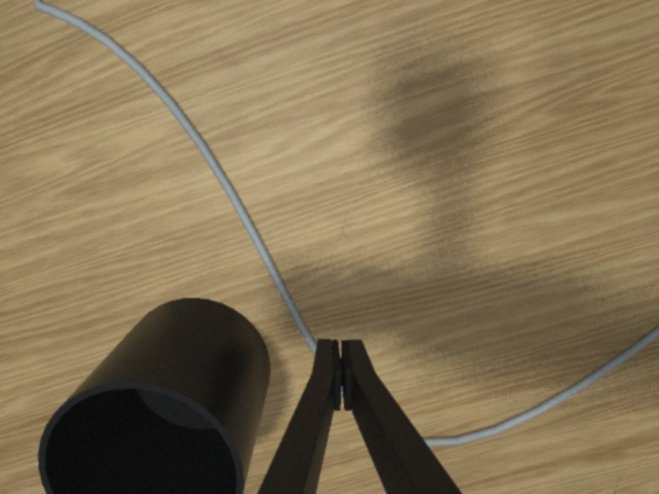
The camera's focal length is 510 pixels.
the spot at column 528, row 193 observed depth (cm): 27.3
more distant: the spot at column 9, row 413 or the spot at column 304, row 96: spot at column 9, row 413
the mug at column 155, row 443 distance to camera (cm): 28.2
the spot at column 222, row 56-to-spot at column 505, row 370 depth gap (cm): 4.2
